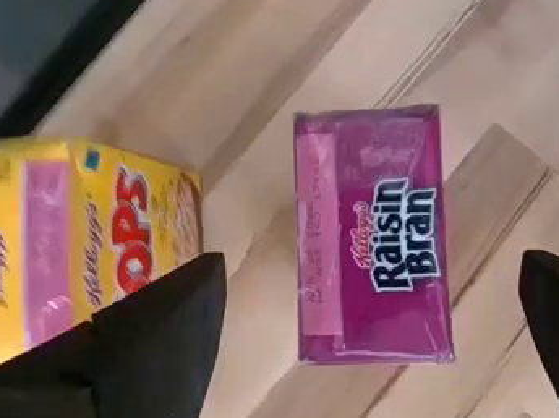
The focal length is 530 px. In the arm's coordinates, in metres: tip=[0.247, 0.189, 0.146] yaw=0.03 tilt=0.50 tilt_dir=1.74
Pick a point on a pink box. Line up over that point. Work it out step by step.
Pink box: at (371, 234)
Going straight down, the gripper lands at: (379, 268)
Offset right in the image ≈ -0.002 m
Offset up in the image ≈ 0.009 m
Image right, in the arm's axes = (cos(yaw), sin(yaw)) = (cos(0.03), sin(0.03)) = (1.000, 0.030)
Image up, in the arm's axes = (-sin(yaw), cos(yaw)) = (-0.030, 1.000)
Move = offset right · image right + offset up · image up = -0.002 · (1.000, 0.030) + 0.009 · (-0.030, 1.000) = (-0.002, 0.009) m
New position = tip + move = (0.247, 0.189) + (-0.002, 0.009) = (0.245, 0.198) m
Distance to move = √((-0.002)² + 0.009²) = 0.009 m
Lined up before moving (within 0.02 m)? 0.009 < 0.02, so yes
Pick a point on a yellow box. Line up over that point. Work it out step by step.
Yellow box: at (68, 255)
Going straight down, the gripper lands at: (379, 268)
Offset right in the image ≈ -0.090 m
Offset up in the image ≈ 0.004 m
Image right, in the arm's axes = (cos(yaw), sin(yaw)) = (cos(0.03), sin(0.03)) = (1.000, 0.030)
Image up, in the arm's axes = (-sin(yaw), cos(yaw)) = (-0.030, 1.000)
Move = offset right · image right + offset up · image up = -0.090 · (1.000, 0.030) + 0.004 · (-0.030, 1.000) = (-0.090, 0.001) m
New position = tip + move = (0.247, 0.189) + (-0.090, 0.001) = (0.157, 0.190) m
Distance to move = √((-0.090)² + 0.001²) = 0.090 m
Lined up before moving (within 0.02 m)? 0.090 ≥ 0.02, so no
